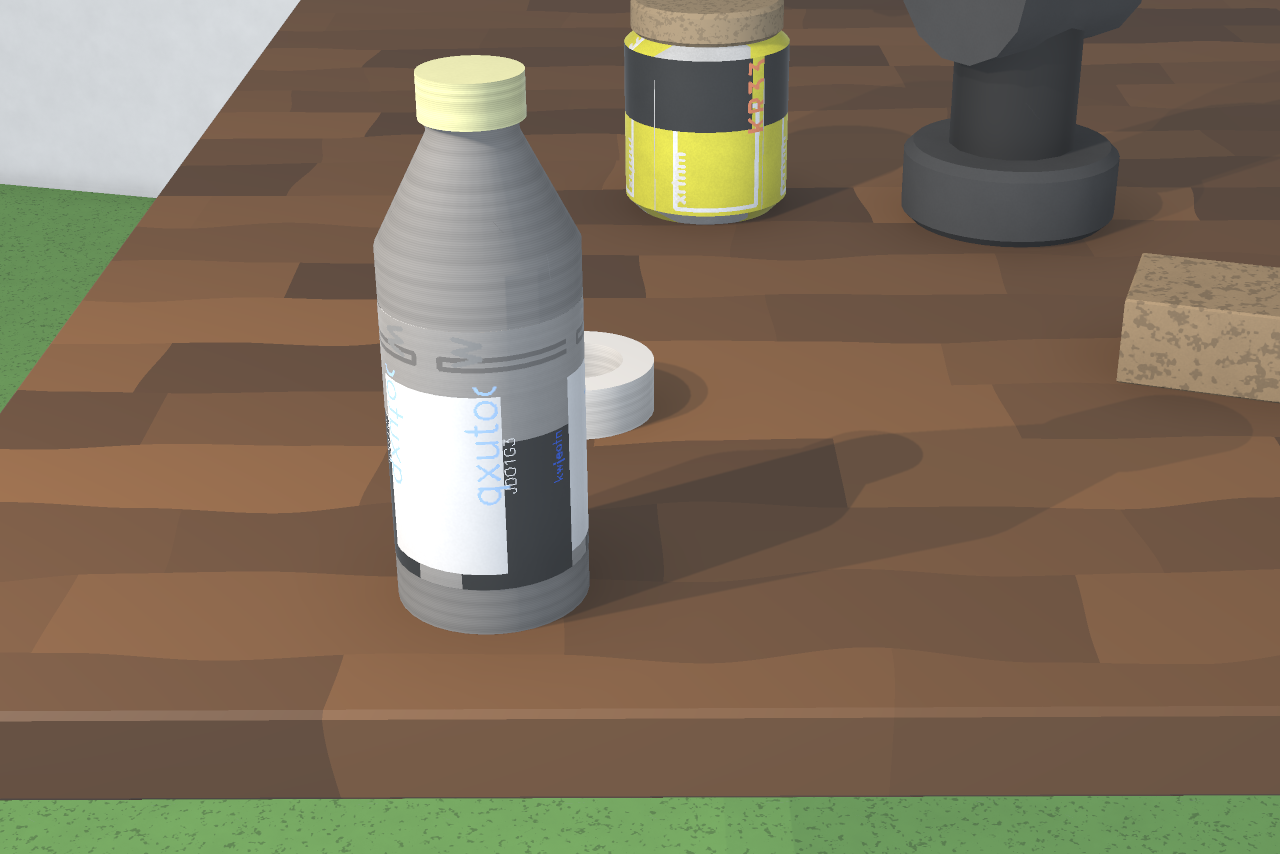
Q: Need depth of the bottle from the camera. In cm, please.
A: About 52.2 cm
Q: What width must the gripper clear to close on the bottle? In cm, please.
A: About 5.7 cm
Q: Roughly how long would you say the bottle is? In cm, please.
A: About 16.6 cm
